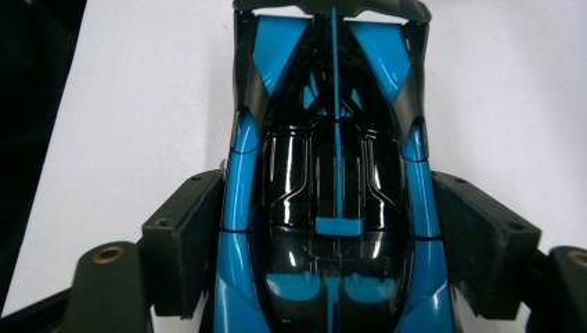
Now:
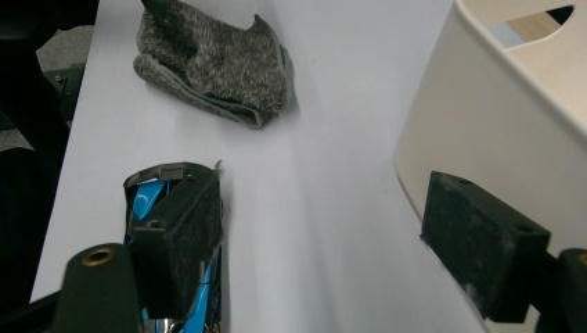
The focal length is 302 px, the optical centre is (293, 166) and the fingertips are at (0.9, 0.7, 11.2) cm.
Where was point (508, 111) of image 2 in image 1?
out of view
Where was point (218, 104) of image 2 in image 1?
out of view
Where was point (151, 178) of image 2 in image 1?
[287, 5]
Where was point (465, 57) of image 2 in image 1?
out of view
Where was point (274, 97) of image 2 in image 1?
out of view
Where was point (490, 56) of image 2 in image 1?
out of view
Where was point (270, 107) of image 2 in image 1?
out of view
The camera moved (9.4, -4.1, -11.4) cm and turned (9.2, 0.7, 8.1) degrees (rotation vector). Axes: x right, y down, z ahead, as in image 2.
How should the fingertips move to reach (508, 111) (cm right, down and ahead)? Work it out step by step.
Match in image 1: out of view, so can't triangulate
Estimated depth ≈ 13.0 cm
Right of the camera = (x - centre x) × depth / focal length = (508 - 293) × 13.0 / 302 = 9.3 cm
Down from the camera = (y - centre y) × depth / focal length = (111 - 166) × 13.0 / 302 = -2.4 cm
Offset = (right, down, depth) - fingertips = (9.3, -2.4, 13.0) - (0.9, 0.7, 11.2) = (8.4, -3.1, 1.8) cm
Between the fingers? no
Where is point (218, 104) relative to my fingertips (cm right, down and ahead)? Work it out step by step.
Match in image 1: out of view, so can't triangulate
Estimated depth ≈ 28.0 cm
Right of the camera = (x - centre x) × depth / focal length = (218 - 293) × 28.0 / 302 = -7.0 cm
Down from the camera = (y - centre y) × depth / focal length = (104 - 166) × 28.0 / 302 = -5.7 cm
Offset = (right, down, depth) - fingertips = (-7.0, -5.7, 28.0) - (0.9, 0.7, 11.2) = (-7.9, -6.4, 16.8) cm
Between the fingers? no
